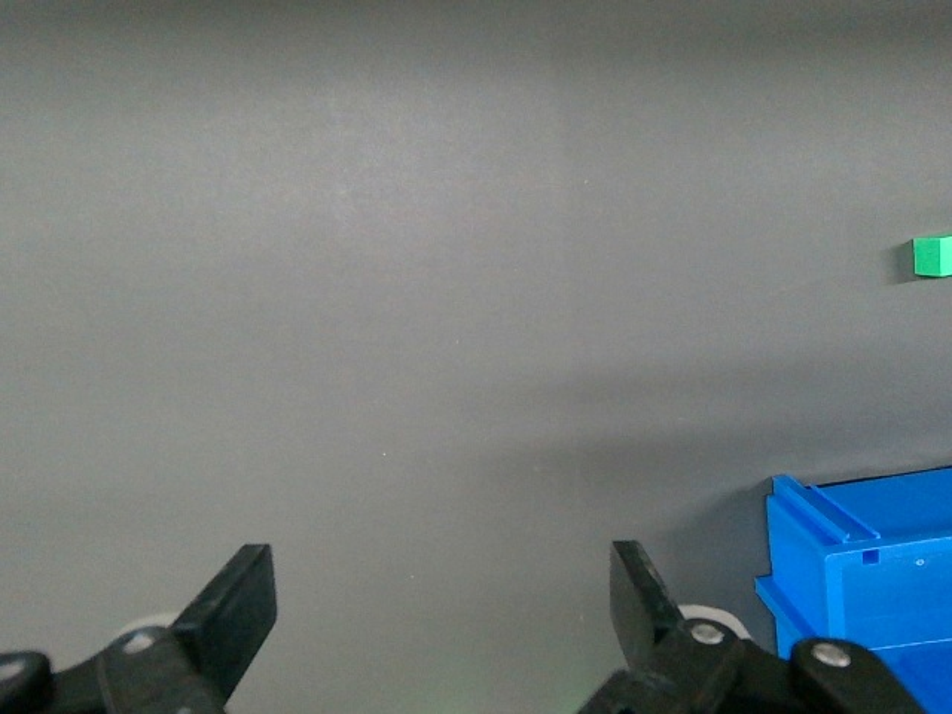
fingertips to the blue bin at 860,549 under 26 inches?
yes
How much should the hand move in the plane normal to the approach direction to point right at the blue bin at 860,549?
right 12.2 inches; down 4.3 inches
